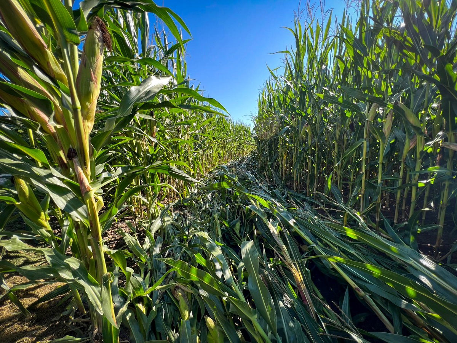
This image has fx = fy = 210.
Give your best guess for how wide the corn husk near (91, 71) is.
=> 4.8cm
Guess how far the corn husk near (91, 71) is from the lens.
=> 45.6cm
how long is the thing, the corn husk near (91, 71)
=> 25.0cm
